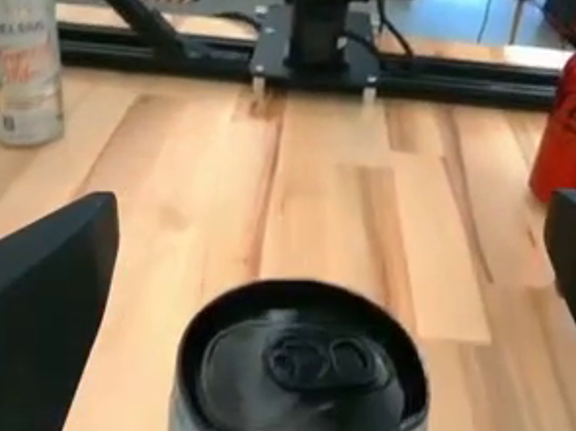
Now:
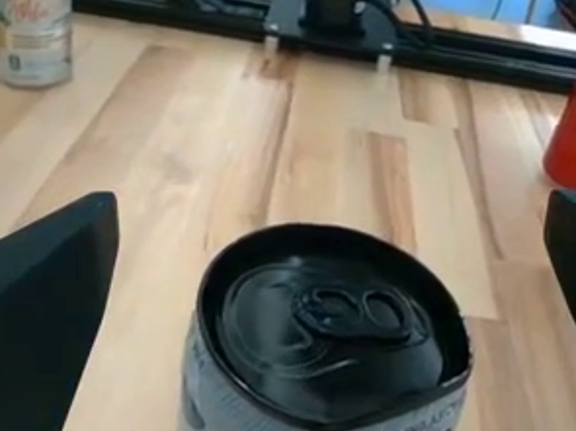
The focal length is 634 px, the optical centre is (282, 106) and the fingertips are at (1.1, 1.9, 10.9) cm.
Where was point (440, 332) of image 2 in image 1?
[402, 374]
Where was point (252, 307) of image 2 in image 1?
[228, 364]
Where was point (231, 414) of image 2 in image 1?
out of view
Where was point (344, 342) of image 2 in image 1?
[311, 392]
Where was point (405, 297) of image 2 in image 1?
[369, 343]
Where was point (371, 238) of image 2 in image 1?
[339, 289]
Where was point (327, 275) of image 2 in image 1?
[296, 328]
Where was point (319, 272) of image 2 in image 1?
[289, 325]
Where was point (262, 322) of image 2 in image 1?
[237, 378]
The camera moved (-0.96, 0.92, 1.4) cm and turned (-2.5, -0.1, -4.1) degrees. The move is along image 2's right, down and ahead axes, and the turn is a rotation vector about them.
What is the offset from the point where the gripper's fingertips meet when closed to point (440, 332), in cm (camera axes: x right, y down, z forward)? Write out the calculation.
Match in image 1: (402, 374)
Lens distortion: small
Corrected for the turn = (402, 374) rotated by (2.5, 0.1, 4.1) degrees = (383, 350)
Parallax in x = 383 − 440 = -57 px
Pixels from centre = 383 − 282 = 101 px
Depth = (focal length × move right − pixels from centre × move ahead) ÷ parallax = (634 × (-0.96) − 101 × 1.4) ÷ (-57) = (-608.64 − 141.4) ÷ (-57) = -750.04 ÷ (-57) = 13.2 cm
Right of the camera = (x − centre x) × depth ÷ focal length = (440 − 282) × 13.2 ÷ 634 = 3.3 cm
Down from the camera = (y − centre y) × depth ÷ focal length = (332 − 106) × 13.2 ÷ 634 = 4.7 cm
From the fingertips = (right, down, depth) − fingertips = (3.3, 4.7, 13.2) − (1.1, 1.9, 10.9) = (2.2, 2.8, 2.3) cm
Between the fingers? no
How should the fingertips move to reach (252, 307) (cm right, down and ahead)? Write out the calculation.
Match in image 1: (228, 364)
Lens distortion: small
Corrected for the turn = (228, 364) rotated by (2.5, 0.1, 4.1) degrees = (213, 328)
Parallax in x = 213 − 252 = -39 px
Pixels from centre = 213 − 282 = -69 px
Depth = (focal length × move right − pixels from centre × move ahead) ÷ parallax = (634 × (-0.96) − (-69) × 1.4) ÷ (-39) = (-608.64 − (-96.6)) ÷ (-39) = -512.04 ÷ (-39) = 13.1 cm
Right of the camera = (x − centre x) × depth ÷ focal length = (252 − 282) × 13.1 ÷ 634 = -0.6 cm
Down from the camera = (y − centre y) × depth ÷ focal length = (307 − 106) × 13.1 ÷ 634 = 4.2 cm
From the fingertips = (right, down, depth) − fingertips = (-0.6, 4.2, 13.1) − (1.1, 1.9, 10.9) = (-1.7, 2.3, 2.2) cm
Between the fingers? no
